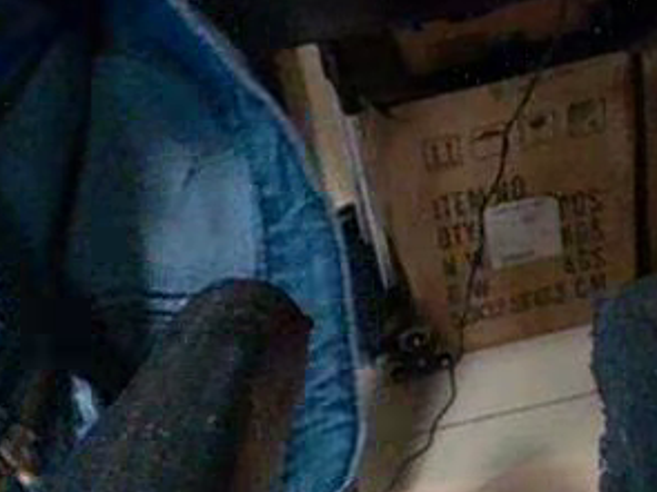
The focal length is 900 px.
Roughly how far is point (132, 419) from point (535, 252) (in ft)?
3.451

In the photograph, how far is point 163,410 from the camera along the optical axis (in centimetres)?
7.3

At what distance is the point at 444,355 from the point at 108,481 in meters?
1.119

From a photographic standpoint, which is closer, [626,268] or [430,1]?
[430,1]

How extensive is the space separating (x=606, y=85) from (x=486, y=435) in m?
0.424

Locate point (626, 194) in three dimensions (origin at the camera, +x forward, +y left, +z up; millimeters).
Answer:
(1050, -354, 61)

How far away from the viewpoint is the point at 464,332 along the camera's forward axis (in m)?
1.151

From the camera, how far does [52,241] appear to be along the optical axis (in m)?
0.297

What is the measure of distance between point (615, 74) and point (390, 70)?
0.249 m

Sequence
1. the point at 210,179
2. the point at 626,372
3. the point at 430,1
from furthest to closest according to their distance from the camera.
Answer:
the point at 430,1 → the point at 210,179 → the point at 626,372

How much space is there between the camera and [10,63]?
0.952 ft

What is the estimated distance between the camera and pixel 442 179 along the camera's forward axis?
3.377ft

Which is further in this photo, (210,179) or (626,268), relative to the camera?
(626,268)

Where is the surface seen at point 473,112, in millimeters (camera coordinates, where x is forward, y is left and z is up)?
(987, -161, 147)

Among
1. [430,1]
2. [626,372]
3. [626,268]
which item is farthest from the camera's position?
[626,268]

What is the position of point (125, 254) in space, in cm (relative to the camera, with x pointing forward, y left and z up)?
(30.6, 6.7, -0.3)

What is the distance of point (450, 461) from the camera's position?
1.040 metres

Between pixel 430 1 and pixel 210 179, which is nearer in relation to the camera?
pixel 210 179

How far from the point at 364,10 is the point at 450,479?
0.584 metres

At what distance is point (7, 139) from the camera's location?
0.291 m

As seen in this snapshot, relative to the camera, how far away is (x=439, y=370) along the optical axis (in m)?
1.167

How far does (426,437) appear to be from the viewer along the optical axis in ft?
3.553

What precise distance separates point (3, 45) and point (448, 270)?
2.799 feet
